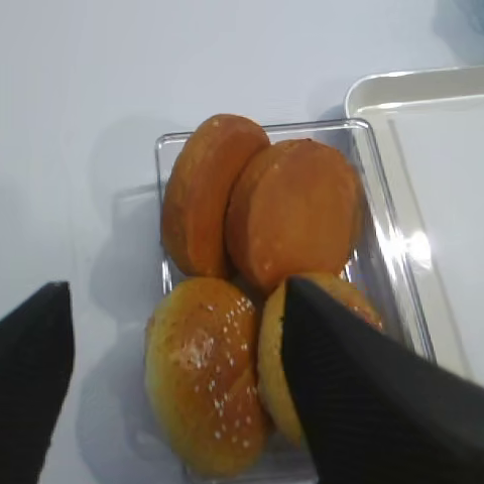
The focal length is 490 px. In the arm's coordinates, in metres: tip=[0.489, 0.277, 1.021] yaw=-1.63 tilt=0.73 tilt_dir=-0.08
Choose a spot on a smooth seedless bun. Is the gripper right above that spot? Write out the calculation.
Smooth seedless bun: at (273, 385)
Spot straight below the gripper: (169, 365)
Error right in the picture: about 0.049 m
Error up in the picture: about -0.009 m
Picture right, in the arm's axes = (cos(yaw), sin(yaw)) = (cos(-1.63), sin(-1.63)) = (-0.059, -0.998)
Picture up, in the arm's axes = (-sin(yaw), cos(yaw)) = (0.998, -0.059)
Move = error right * picture right + error up * picture up = 0.049 * (-0.059, -0.998) + (-0.009) * (0.998, -0.059) = (-0.012, -0.048) m
Goal = tip + move = (0.489, 0.277) + (-0.012, -0.048) = (0.477, 0.229) m
Length of the move = sqrt((-0.012)^2 + (-0.048)^2) = 0.049 m
Lined up (within 0.02 m)? 0.049 >= 0.02, so no
